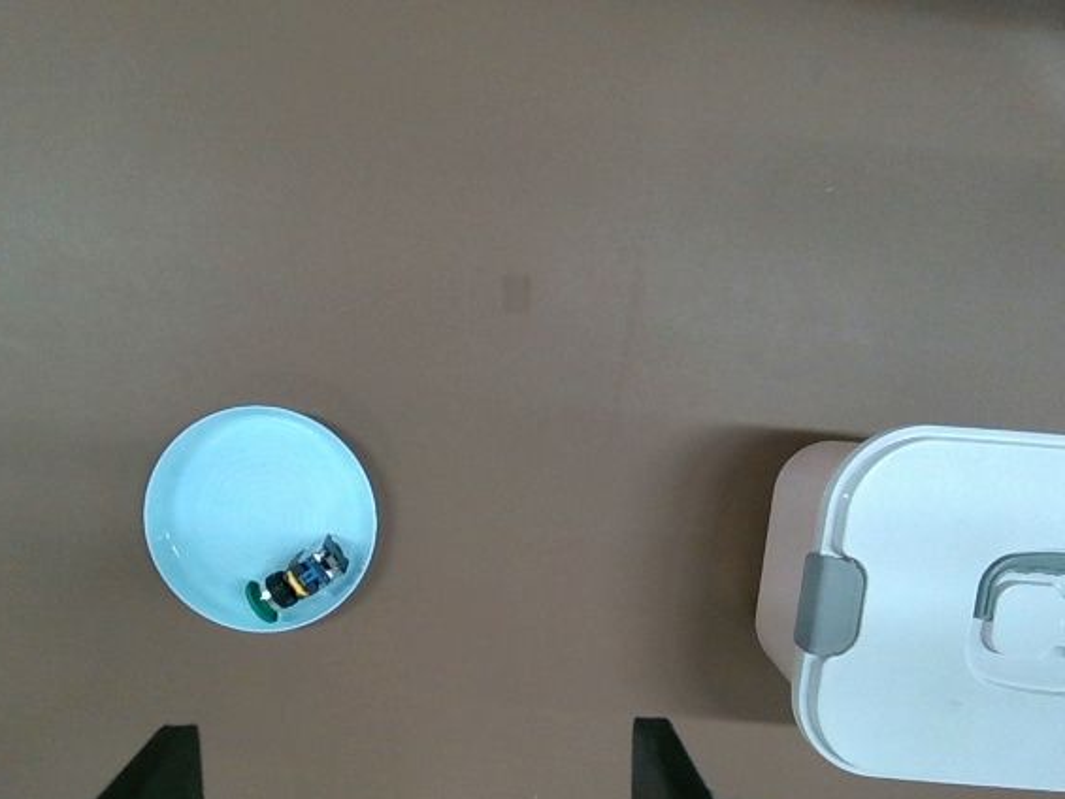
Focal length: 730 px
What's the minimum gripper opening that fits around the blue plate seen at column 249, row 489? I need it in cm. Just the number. 18.6
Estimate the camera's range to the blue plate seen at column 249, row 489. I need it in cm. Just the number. 59.3
